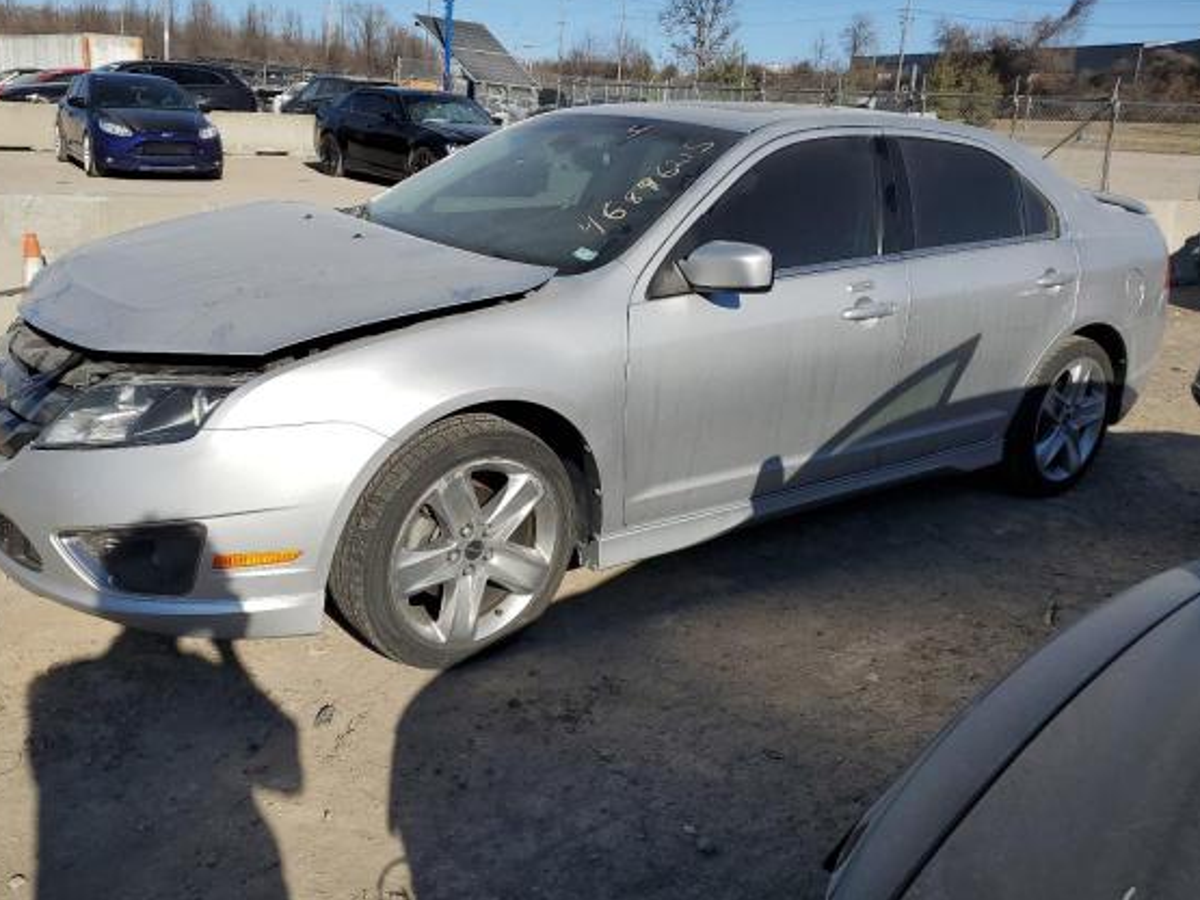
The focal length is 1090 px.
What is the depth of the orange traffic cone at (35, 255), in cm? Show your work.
Edges: (26, 232), (28, 285)
Physical span ~ 25.2 cm
Apparent span = sqrt((28 - 26)**2 + (285 - 232)**2) = 53 px
Distance from the camera = focal length * physical span / apparent span = 1090 * 25.2 / 53 = 518.3 cm
